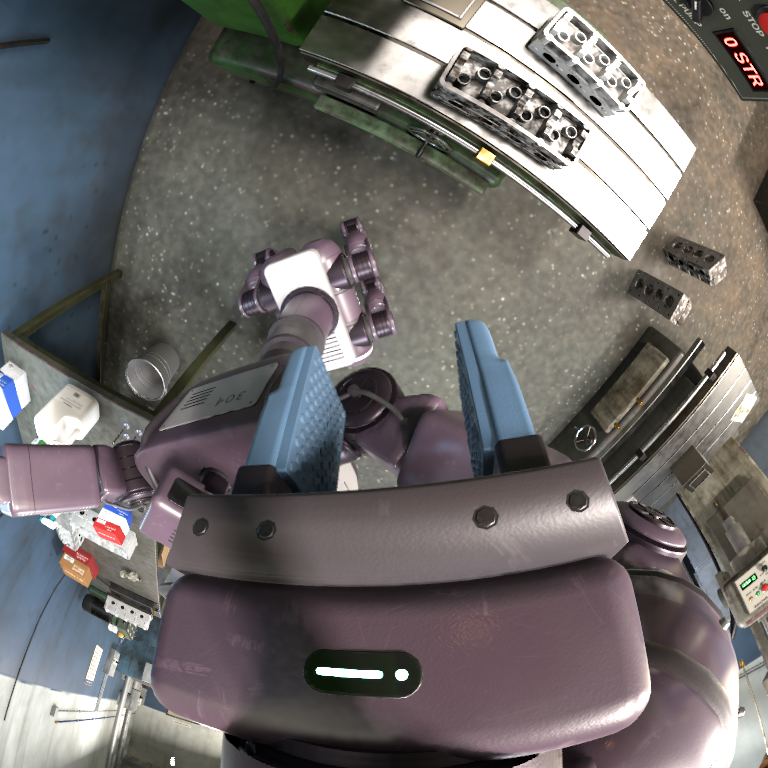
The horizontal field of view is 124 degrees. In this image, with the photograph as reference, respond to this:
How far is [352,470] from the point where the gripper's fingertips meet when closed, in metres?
0.631

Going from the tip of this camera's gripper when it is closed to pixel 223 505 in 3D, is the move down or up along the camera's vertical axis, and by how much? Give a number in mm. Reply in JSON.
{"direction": "down", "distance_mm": 32}

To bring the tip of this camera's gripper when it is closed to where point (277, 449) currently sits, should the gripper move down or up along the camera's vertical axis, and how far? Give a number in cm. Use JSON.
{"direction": "down", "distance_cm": 2.1}

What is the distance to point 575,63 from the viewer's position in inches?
20.98

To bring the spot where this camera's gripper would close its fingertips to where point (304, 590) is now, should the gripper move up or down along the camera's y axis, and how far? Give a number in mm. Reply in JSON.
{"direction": "down", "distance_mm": 42}

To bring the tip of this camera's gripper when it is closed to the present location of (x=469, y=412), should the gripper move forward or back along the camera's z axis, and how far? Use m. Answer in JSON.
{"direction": "back", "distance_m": 0.034}

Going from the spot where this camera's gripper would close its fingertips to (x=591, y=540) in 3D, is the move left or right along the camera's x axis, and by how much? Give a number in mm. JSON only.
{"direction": "right", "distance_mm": 32}

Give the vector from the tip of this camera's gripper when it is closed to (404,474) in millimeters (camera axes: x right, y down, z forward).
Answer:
(19, 106, 257)

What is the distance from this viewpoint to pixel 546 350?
1872 millimetres

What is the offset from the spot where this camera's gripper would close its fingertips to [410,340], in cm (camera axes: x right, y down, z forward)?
(13.5, -22.4, 171.0)

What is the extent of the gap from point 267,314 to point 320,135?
931 mm

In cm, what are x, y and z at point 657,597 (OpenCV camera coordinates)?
(10.5, 8.2, 8.9)

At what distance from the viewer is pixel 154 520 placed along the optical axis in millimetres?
309

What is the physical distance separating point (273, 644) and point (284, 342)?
815mm

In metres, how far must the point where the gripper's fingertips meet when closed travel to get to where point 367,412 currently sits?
0.314

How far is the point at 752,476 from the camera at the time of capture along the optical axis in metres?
1.359

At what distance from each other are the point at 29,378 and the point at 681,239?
328.0cm

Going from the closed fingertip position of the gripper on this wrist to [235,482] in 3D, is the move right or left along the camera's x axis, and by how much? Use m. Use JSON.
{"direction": "left", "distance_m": 0.042}

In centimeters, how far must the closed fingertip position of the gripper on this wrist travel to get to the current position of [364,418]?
31.4

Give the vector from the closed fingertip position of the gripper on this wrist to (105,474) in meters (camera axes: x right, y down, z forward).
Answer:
(-0.458, 0.152, 0.308)
